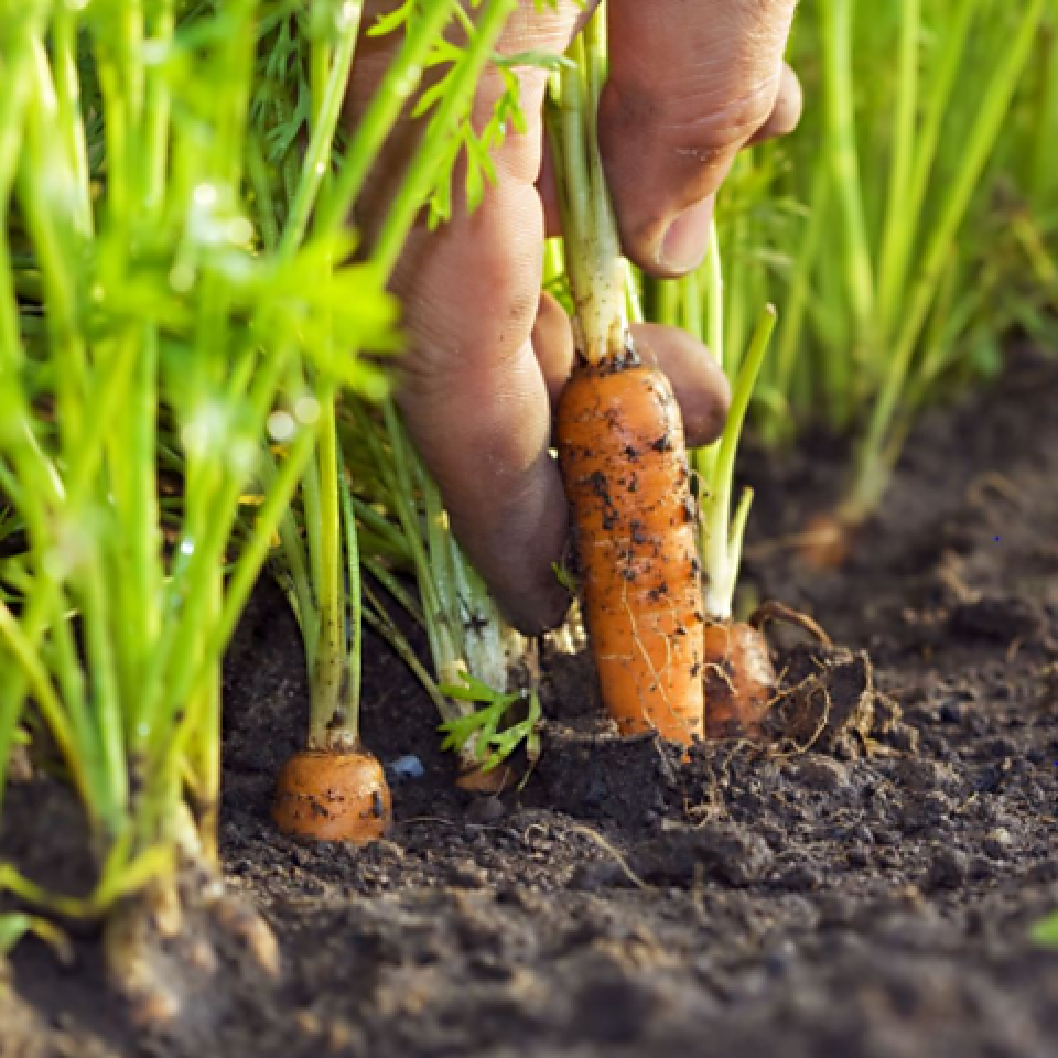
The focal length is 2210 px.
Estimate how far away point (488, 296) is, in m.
0.376
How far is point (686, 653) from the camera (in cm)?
41.3
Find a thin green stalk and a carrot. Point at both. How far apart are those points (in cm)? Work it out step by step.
Thin green stalk: pixel (724, 486), depth: about 44.3 cm
Carrot: pixel (620, 448), depth: about 40.4 cm
Difference in the image plane: about 2.3 cm
Depth difference = 44.3 - 40.4 = 3.9 cm
Straight-line distance = sqrt(difference in the image plane^2 + depth difference^2) = sqrt(2.3^2 + 3.9^2) = 4.5 cm
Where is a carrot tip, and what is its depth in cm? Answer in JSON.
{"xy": [333, 799], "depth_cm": 38.4}
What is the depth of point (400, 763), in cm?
41.5
